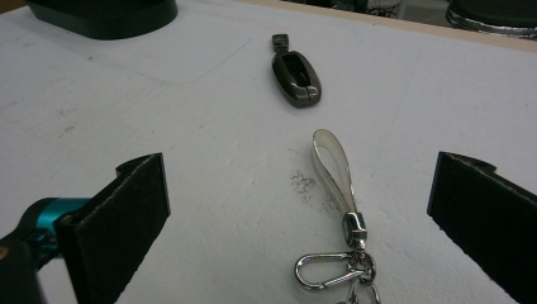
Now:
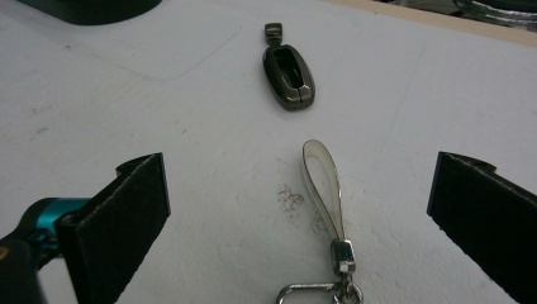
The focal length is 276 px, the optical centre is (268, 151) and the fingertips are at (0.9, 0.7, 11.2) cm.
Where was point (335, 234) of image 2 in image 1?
[347, 209]
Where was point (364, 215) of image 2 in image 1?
[372, 196]
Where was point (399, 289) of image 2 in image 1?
[408, 257]
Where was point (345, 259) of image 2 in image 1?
[357, 228]
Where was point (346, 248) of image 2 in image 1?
[358, 218]
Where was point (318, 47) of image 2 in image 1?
[322, 54]
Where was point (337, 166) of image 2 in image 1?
[346, 153]
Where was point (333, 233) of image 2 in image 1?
[345, 209]
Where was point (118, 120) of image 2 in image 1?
[139, 119]
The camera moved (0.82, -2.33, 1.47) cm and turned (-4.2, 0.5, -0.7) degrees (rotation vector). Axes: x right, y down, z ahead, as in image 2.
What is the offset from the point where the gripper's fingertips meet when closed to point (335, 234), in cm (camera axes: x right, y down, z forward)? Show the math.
In image 1: (347, 209)
Lens distortion: small
With the camera's turn undone = (347, 209) rotated by (4.2, -0.5, 0.7) degrees = (343, 189)
Shift in y = 189 - 234 = -45 px
Pixels from centre = 189 - 151 = 38 px
Depth = (focal length × move down - pixels from centre × move ahead) / shift = (276 × (-2.33) - 38 × 1.47) / (-45) = (-643.08 - 55.86) / (-45) = -698.94 / (-45) = 15.5 cm
Right of the camera = (x - centre x) × depth / focal length = (335 - 268) × 15.5 / 276 = 3.8 cm
Down from the camera = (y - centre y) × depth / focal length = (234 - 151) × 15.5 / 276 = 4.7 cm
From the fingertips = (right, down, depth) - fingertips = (3.8, 4.7, 15.5) - (0.9, 0.7, 11.2) = (2.9, 4.0, 4.3) cm
If I closed now, would that point be between the fingertips? no
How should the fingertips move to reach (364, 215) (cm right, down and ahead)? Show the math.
In image 1: (372, 196)
Lens distortion: small
With the camera's turn undone = (372, 196) rotated by (4.2, -0.5, 0.7) degrees = (368, 177)
Shift in y = 177 - 215 = -38 px
Pixels from centre = 177 - 151 = 26 px
Depth = (focal length × move down - pixels from centre × move ahead) / shift = (276 × (-2.33) - 26 × 1.47) / (-38) = (-643.08 - 38.22) / (-38) = -681.3 / (-38) = 17.9 cm
Right of the camera = (x - centre x) × depth / focal length = (364 - 268) × 17.9 / 276 = 6.2 cm
Down from the camera = (y - centre y) × depth / focal length = (215 - 151) × 17.9 / 276 = 4.2 cm
From the fingertips = (right, down, depth) - fingertips = (6.2, 4.2, 17.9) - (0.9, 0.7, 11.2) = (5.3, 3.5, 6.7) cm
If I closed now, would that point be between the fingertips? no
